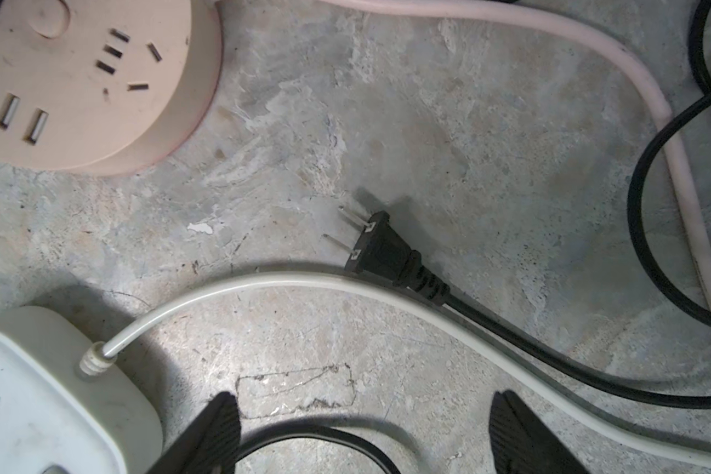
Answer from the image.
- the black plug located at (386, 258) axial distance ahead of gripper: 2.7 inches.
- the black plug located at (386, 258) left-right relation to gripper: Right.
